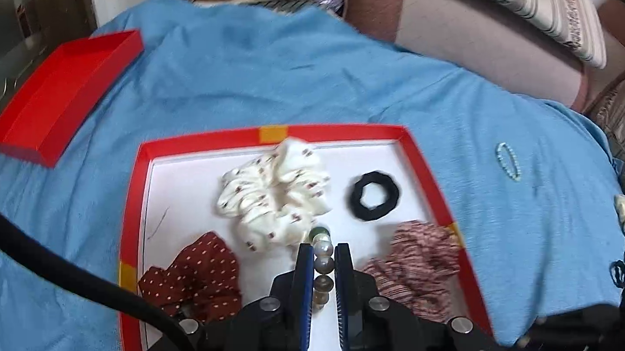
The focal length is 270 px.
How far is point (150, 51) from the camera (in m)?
0.305
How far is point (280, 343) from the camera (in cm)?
6.7
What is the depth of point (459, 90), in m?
0.409
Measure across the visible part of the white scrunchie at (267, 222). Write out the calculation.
Physical size ≈ 7.4 cm
Edge pixels: (240, 221), (326, 172)
Size in pixels = √((326 - 240)² + (221 - 172)²) = 99 px
